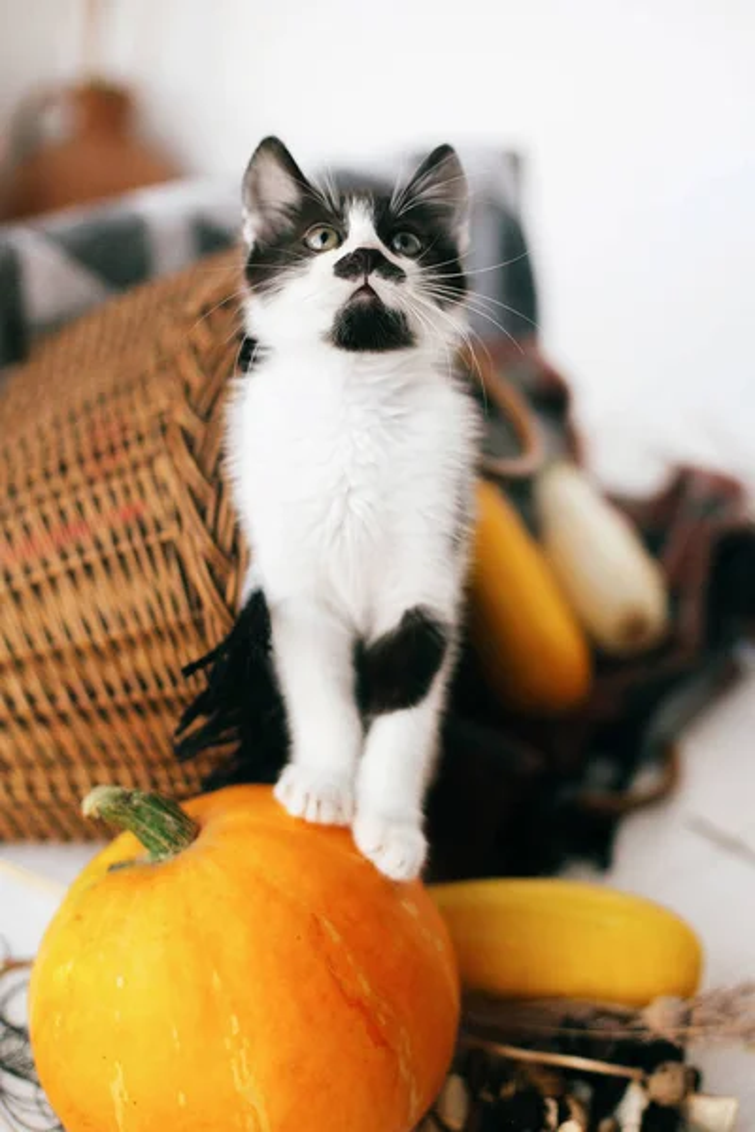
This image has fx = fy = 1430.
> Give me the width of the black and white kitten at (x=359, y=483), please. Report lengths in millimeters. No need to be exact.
103 millimetres.
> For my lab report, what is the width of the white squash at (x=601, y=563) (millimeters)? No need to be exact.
64 millimetres.
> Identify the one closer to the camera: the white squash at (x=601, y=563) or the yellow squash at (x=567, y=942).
The yellow squash.
